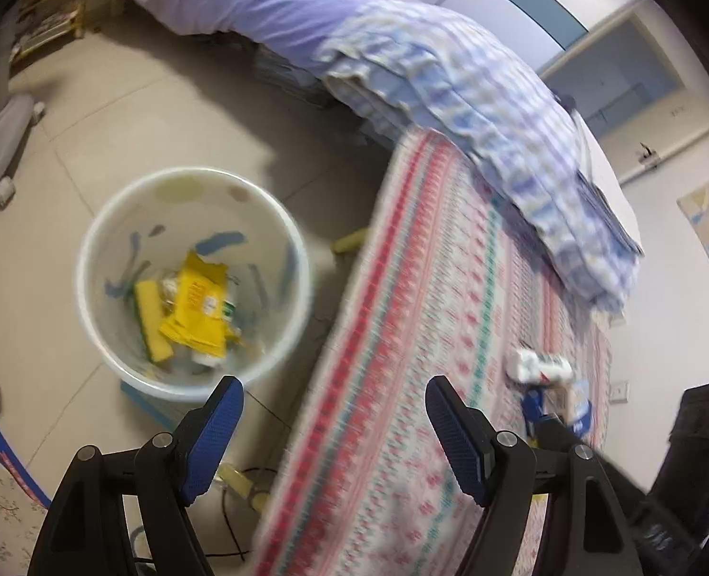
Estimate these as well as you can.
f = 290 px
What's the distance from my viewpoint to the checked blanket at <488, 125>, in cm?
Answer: Around 35.1 cm
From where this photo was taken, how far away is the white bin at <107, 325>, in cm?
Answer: Around 17.6 cm
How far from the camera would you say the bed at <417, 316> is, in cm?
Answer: Around 26.0 cm
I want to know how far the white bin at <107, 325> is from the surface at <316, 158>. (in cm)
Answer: Around 64.6 cm
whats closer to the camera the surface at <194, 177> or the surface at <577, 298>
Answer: The surface at <194, 177>
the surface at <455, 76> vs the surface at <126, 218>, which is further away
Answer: The surface at <455, 76>
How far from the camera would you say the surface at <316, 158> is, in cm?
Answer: Around 69.9 cm
